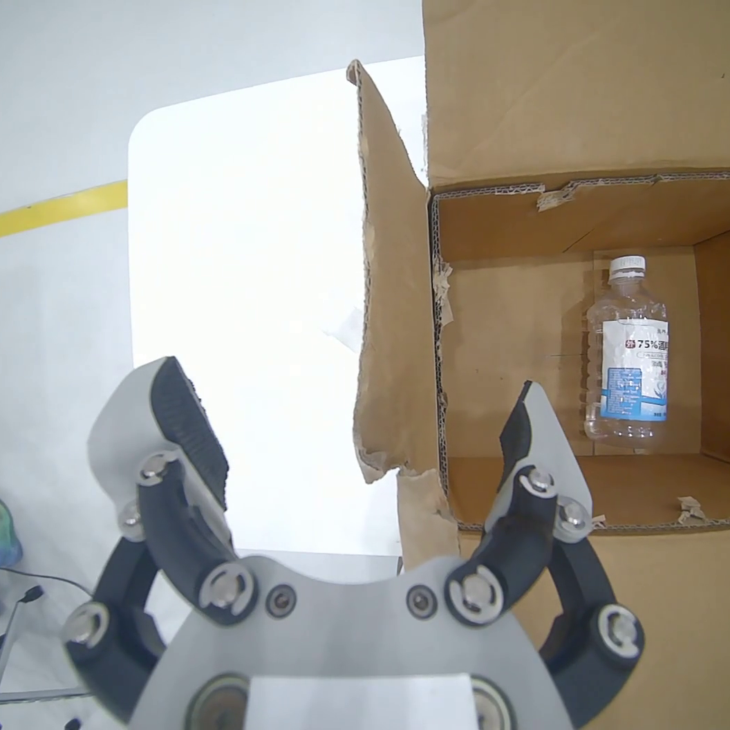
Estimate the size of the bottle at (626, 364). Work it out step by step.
True size ≈ 18.3 cm
Opposite edges: (625, 446), (629, 255)
Size in the image = √((629 − 625)² + (446 − 255)²) = 191 px
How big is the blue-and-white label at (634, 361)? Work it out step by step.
True size ≈ 9.1 cm
Opposite edges: (633, 419), (635, 319)
Size in the image = √((635 − 633)² + (419 − 319)²) = 100 px
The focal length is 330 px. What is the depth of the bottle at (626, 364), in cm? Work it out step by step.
Depth = focal length × true size / size in the image = 330 × 18.3 / 191 = 31.6 cm
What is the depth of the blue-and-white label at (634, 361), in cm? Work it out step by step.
Depth = focal length × true size / size in the image = 330 × 9.1 / 100 = 30.0 cm
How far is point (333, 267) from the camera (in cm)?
39.7
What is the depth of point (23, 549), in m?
1.193
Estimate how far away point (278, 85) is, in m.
0.399
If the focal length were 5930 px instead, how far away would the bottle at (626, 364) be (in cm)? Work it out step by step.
Depth = focal length × true size / size in the image = 5930 × 18.3 / 191 = 568.2 cm
